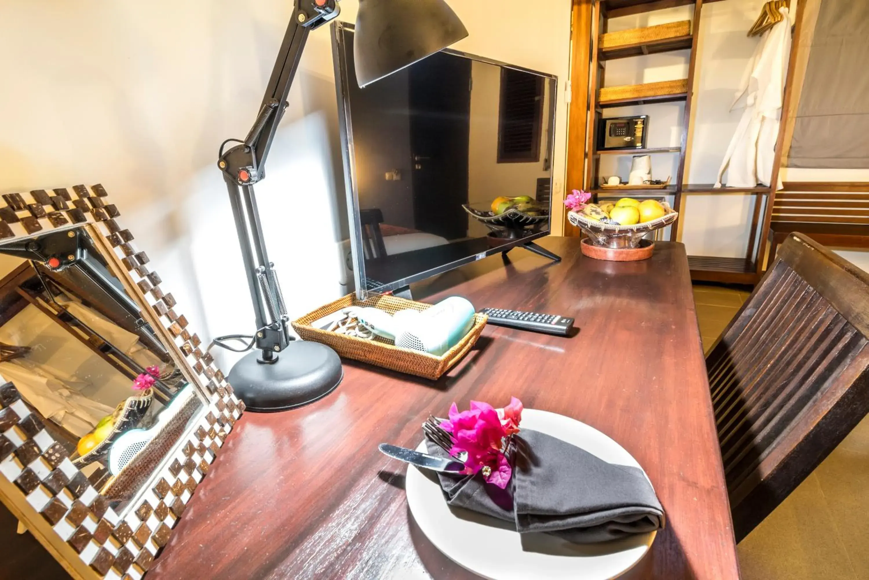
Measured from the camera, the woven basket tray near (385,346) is 68.2 centimeters away.
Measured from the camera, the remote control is 80.0 centimeters away.
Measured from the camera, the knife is 47.7 centimeters away.
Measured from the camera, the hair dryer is 68.8 centimeters away.
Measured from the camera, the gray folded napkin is 42.0 centimeters away.
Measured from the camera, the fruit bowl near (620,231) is 119.4 centimeters away.
